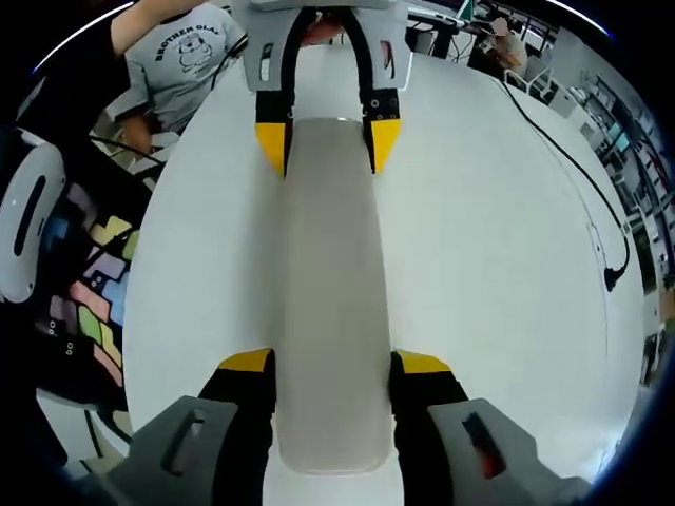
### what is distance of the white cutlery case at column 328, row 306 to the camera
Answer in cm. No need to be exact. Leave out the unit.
10

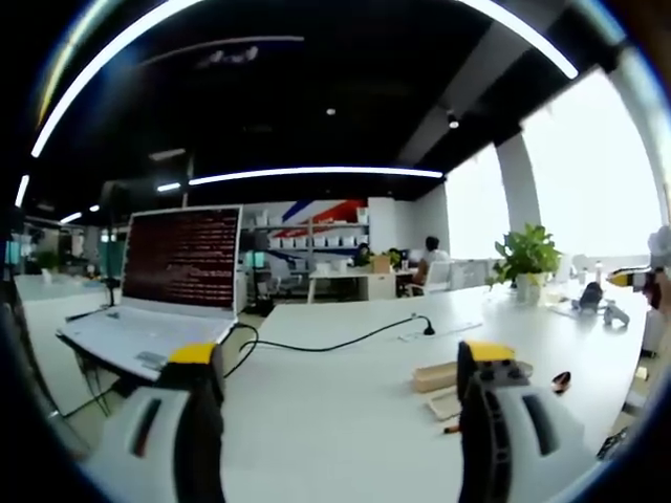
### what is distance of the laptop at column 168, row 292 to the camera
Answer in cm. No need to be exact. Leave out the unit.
35

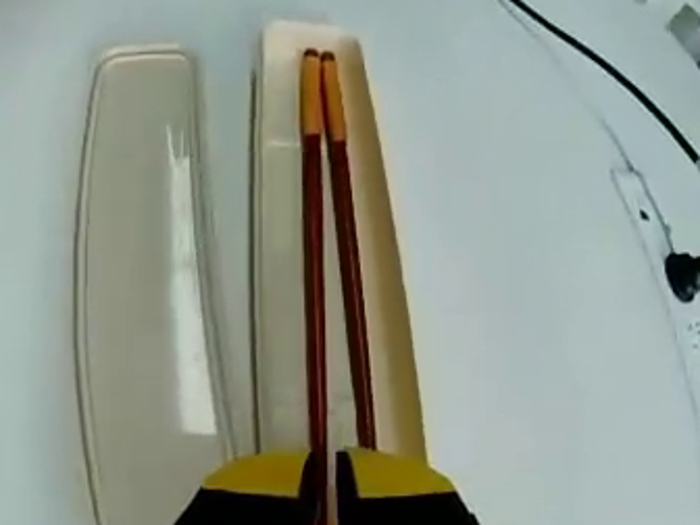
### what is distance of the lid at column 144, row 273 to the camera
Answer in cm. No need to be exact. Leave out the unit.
15

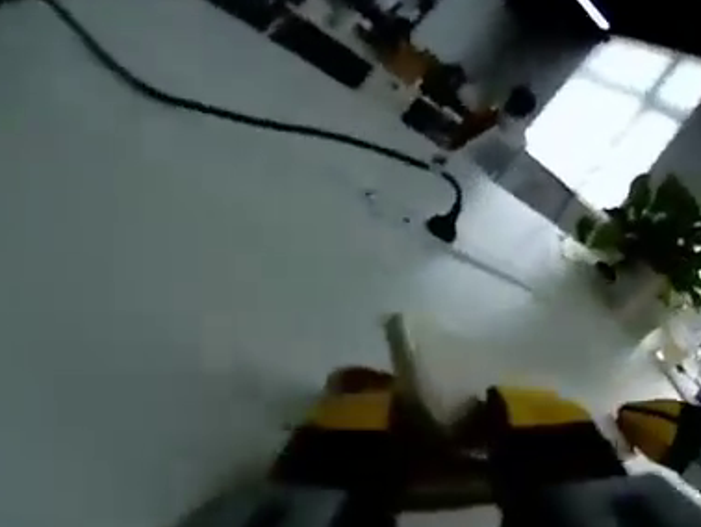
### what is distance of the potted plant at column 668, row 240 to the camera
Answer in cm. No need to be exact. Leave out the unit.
65

